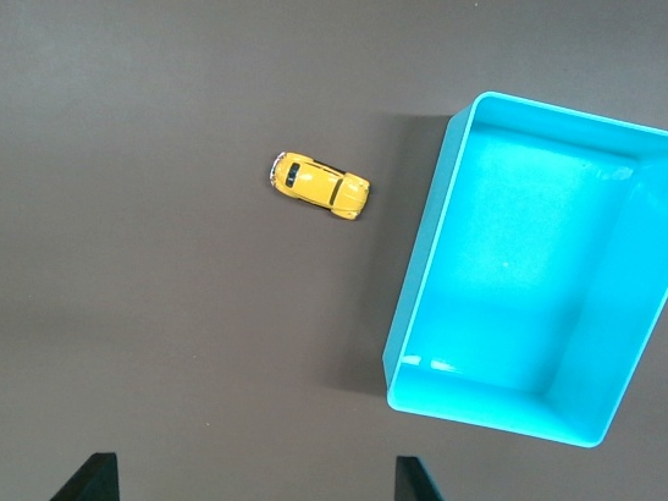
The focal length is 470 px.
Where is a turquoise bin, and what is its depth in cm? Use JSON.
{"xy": [546, 262], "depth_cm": 55.1}
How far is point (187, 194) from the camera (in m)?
0.546
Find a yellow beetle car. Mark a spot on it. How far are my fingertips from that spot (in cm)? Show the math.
Where the fingertips would meet: at (261, 467), depth ≈ 16.4 cm
Yellow beetle car: at (302, 177), depth ≈ 50.7 cm
Forward = object depth − fingertip depth = 50.7 − 16.4 = 34.3 cm
Right of the fingertips ≈ 2.1 cm
Down from the fingertips ≈ -18.6 cm
Total distance = √(forward² + right² + down²) = √(34.3² + 2.1² + (-18.6)²) = 39.1 cm
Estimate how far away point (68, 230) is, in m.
0.560
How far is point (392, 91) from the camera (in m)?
0.511
